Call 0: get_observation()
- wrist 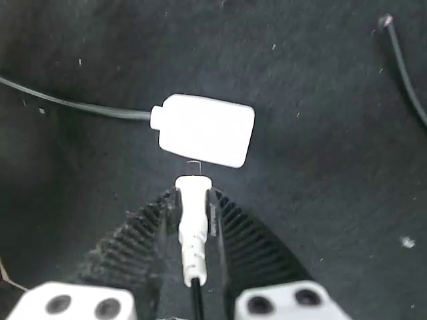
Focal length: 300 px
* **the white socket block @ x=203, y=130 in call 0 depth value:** 16 centimeters.
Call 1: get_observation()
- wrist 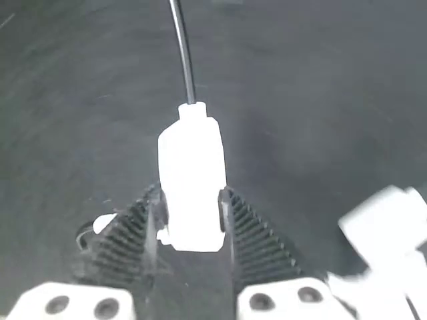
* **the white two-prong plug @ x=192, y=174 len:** 6 centimeters.
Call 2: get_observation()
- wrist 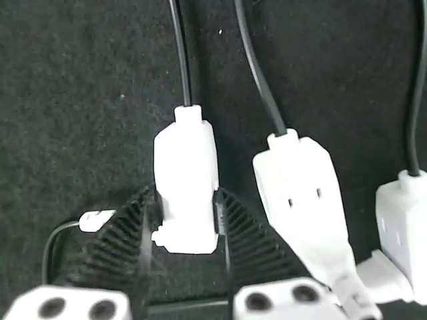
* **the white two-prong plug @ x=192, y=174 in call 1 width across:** 3 centimeters.
